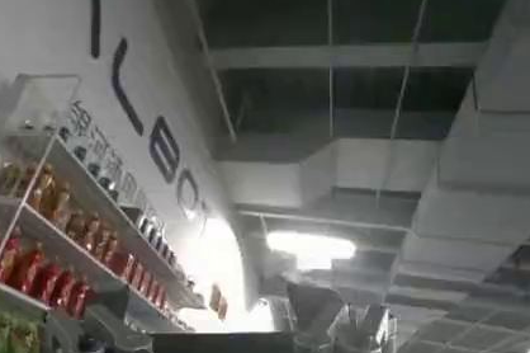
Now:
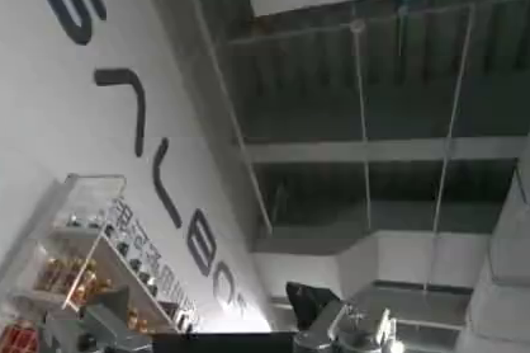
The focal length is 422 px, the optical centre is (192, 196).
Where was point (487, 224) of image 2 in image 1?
[440, 131]
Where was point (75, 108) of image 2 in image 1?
[20, 0]
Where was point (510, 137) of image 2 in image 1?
[472, 43]
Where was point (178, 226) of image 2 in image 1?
[140, 133]
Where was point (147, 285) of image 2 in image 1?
[108, 189]
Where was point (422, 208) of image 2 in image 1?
[381, 116]
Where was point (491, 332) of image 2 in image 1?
[433, 231]
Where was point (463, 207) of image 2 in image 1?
[419, 115]
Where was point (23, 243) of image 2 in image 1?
out of view
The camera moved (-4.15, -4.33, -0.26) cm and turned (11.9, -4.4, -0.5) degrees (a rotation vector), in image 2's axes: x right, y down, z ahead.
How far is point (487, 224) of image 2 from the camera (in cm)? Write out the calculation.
Match in image 1: (440, 131)
Lens distortion: small
Corrected for the turn = (440, 131) rotated by (-11.9, 4.4, 0.5) degrees = (483, 221)
Shift in x = 483 - 487 = -4 px, too small to triangulate
Estimated depth ≈ 414.5 cm
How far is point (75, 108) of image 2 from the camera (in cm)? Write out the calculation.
Match in image 1: (20, 0)
Lens distortion: small
Corrected for the turn = (20, 0) rotated by (-11.9, 4.4, 0.5) degrees = (68, 101)
Shift in x = 68 - 75 = -7 px, too small to triangulate
Estimated depth ≈ 218.5 cm
